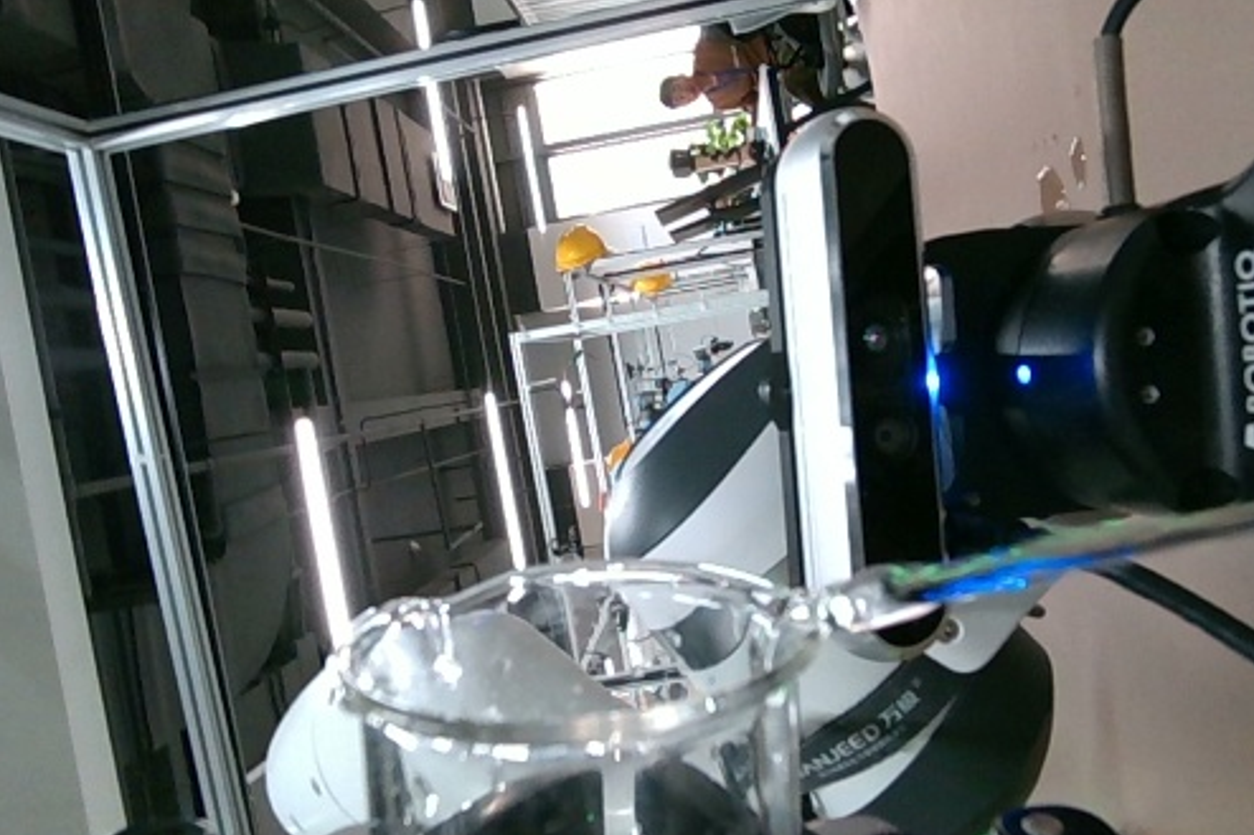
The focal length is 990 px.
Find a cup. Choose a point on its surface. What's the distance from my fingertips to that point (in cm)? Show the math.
Where the fingertips would meet: pixel (625, 757), depth ≈ 16.4 cm
Cup: pixel (580, 727), depth ≈ 9.8 cm
Ahead = object depth - fingertip depth = 9.8 - 16.4 = -6.6 cm
Right of the fingertips ≈ 0.0 cm
Down from the fingertips ≈ -2.7 cm
Straight-line distance = √(ahead² + right² + down²) = √((-6.6)² + 0.0² + (-2.7)²) = 7.1 cm
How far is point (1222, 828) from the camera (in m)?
0.633
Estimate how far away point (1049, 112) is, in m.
0.728
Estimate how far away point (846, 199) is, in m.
0.209
